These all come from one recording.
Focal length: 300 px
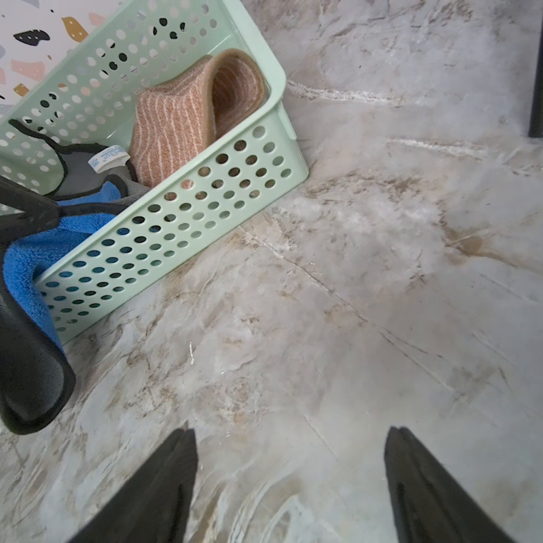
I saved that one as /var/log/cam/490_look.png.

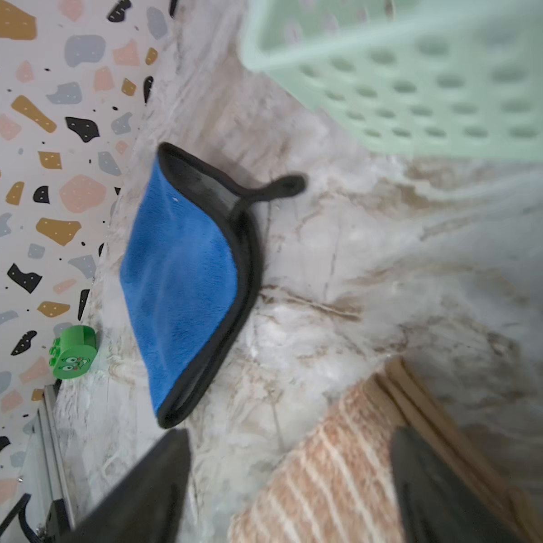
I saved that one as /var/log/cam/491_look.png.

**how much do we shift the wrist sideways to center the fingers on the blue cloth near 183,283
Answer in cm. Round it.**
8 to the left

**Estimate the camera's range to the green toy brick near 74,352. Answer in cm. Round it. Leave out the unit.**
37

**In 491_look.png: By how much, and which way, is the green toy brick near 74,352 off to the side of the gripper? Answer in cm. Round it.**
27 to the left

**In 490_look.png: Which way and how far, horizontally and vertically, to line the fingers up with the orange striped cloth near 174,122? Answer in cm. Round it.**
12 to the left / 8 up

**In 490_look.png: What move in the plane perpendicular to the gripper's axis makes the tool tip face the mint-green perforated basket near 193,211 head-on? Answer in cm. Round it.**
8 to the left / 2 up

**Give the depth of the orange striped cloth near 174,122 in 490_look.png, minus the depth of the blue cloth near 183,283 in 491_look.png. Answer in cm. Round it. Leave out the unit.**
7

